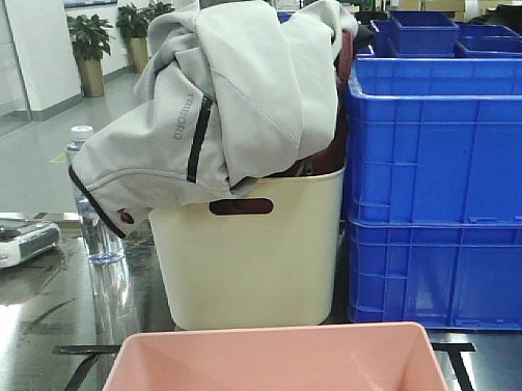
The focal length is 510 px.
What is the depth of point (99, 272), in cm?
88.8
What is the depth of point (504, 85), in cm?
87.1
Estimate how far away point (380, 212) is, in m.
0.64
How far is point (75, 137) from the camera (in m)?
0.81
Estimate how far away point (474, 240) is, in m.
0.66
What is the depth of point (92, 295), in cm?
82.0
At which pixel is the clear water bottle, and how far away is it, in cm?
(101, 251), 89.0 cm
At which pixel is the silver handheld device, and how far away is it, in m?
(16, 240), 0.842 m
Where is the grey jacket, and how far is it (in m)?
(229, 94), 0.484 m
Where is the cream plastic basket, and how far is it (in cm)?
(278, 269), 66.3 cm
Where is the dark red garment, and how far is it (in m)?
(332, 160), 0.639 m
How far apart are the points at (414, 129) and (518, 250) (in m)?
0.22
